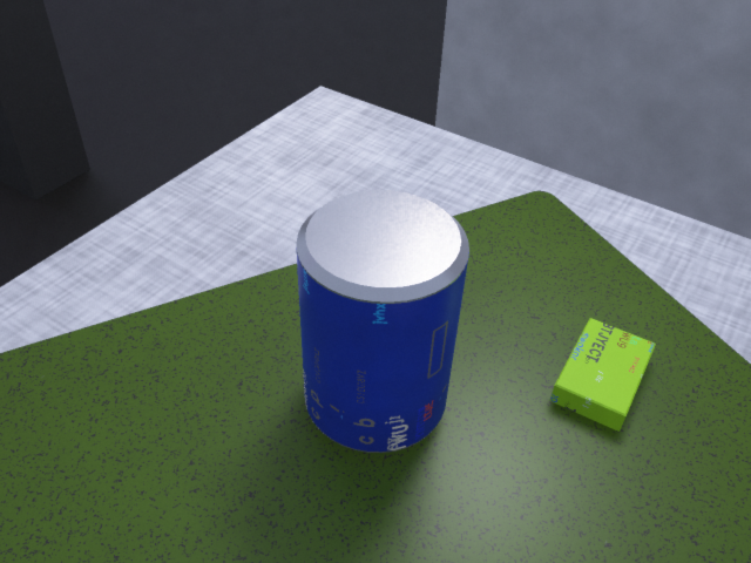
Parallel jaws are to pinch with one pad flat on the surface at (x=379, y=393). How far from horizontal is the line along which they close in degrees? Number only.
0

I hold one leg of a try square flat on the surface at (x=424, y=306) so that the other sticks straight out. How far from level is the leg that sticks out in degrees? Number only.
0

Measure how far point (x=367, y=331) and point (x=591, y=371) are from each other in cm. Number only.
14.8

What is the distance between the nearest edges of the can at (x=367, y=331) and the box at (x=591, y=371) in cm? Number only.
5.5

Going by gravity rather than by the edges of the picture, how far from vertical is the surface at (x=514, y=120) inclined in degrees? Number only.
0

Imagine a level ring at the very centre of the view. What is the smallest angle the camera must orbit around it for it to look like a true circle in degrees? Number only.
48

